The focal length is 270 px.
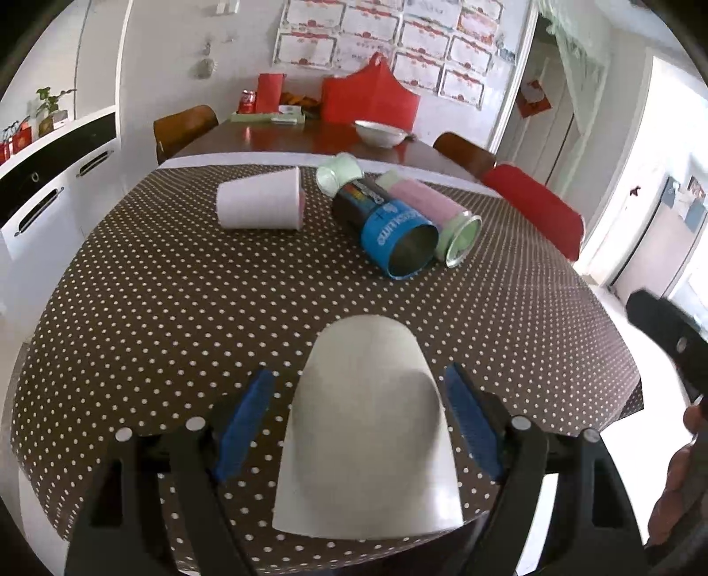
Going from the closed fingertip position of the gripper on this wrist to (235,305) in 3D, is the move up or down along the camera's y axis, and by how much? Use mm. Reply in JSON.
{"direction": "up", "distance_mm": 26}

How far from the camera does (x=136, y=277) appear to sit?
0.653 feet

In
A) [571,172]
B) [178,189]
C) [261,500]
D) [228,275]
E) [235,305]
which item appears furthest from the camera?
[571,172]

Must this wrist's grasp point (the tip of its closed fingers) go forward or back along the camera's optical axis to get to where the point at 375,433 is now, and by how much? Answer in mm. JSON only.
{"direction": "back", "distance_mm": 45}

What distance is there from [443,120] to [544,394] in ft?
4.805

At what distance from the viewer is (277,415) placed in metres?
0.153

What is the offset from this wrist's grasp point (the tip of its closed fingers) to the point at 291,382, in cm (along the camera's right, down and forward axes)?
(-4.3, 2.4, 4.1)

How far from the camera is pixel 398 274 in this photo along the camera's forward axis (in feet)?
0.849

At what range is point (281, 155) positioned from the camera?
1.643 feet

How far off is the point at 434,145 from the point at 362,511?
139.7cm

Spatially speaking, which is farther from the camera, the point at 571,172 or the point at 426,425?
the point at 571,172

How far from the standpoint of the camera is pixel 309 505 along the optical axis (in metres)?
0.068

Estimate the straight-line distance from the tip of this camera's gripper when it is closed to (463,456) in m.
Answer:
0.105

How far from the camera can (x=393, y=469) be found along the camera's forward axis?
0.074 metres

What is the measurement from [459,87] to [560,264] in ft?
4.049

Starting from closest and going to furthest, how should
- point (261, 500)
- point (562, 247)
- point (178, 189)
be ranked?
point (261, 500), point (178, 189), point (562, 247)

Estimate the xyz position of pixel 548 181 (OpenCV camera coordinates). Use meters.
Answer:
(1.555, -0.908, 1.648)

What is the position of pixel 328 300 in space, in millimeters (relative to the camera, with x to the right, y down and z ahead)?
(-23, 5, 232)

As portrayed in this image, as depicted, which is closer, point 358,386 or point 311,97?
point 358,386

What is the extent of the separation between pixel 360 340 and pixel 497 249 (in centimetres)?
34.6

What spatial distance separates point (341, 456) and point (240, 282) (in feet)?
0.612

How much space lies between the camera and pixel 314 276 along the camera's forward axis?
0.821 ft

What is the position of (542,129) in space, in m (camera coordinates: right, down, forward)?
(1.514, -1.341, 1.515)

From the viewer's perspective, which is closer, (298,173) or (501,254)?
(298,173)

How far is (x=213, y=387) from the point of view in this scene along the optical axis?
6.20 inches

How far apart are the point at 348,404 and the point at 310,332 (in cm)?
11.2

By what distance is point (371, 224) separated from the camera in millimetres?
249
